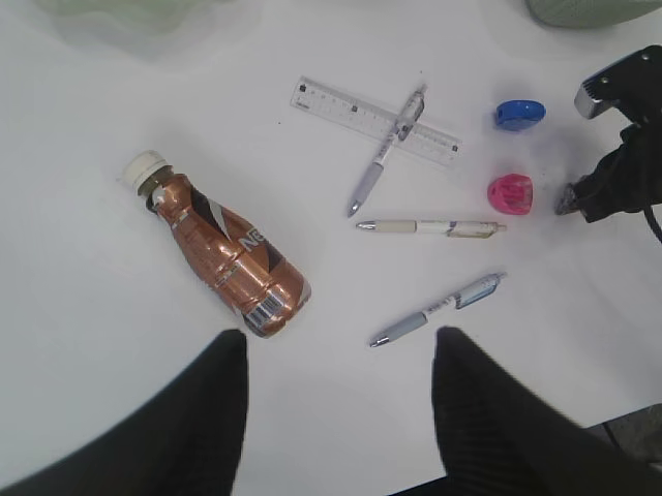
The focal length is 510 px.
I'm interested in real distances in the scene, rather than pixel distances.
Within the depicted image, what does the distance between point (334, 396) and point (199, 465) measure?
1.191ft

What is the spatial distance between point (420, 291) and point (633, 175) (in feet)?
0.624

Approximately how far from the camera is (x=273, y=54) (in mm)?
452

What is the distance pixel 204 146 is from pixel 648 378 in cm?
48.1

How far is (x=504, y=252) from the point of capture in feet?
1.595

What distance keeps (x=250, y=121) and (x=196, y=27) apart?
0.092 m

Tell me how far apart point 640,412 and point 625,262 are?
6.41 inches

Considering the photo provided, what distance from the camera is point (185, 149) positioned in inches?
16.69

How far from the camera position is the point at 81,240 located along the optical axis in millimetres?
396

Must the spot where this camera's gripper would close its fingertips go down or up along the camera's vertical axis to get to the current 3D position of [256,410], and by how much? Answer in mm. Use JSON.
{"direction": "down", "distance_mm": 114}

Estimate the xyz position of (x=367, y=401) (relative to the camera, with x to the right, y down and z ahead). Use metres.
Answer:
(0.031, 0.146, 0.437)

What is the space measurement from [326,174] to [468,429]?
369 mm

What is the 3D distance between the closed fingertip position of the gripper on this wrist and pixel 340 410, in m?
0.332

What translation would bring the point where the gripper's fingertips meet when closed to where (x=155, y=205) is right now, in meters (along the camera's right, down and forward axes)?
(-0.132, -0.051, 0.254)

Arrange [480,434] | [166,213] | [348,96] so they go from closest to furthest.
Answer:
1. [480,434]
2. [166,213]
3. [348,96]

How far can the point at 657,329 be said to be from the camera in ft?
1.701

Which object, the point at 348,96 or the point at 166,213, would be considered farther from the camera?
the point at 348,96

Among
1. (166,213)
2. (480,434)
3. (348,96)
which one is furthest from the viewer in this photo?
(348,96)

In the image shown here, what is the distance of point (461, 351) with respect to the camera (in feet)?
0.339

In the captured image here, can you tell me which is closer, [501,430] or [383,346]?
[501,430]

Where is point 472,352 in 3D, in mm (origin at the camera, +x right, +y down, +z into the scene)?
(28, 25, 103)

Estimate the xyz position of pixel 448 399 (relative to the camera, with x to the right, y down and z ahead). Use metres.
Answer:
(0.024, 0.035, 0.106)

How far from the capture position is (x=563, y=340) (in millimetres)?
490

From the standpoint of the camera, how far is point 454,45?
50.0 cm

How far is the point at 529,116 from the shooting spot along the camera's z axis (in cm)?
47.1

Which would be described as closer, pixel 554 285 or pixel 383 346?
pixel 383 346

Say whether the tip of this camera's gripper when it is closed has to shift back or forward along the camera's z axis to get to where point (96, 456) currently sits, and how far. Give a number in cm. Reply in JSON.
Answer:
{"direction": "back", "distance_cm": 5.1}
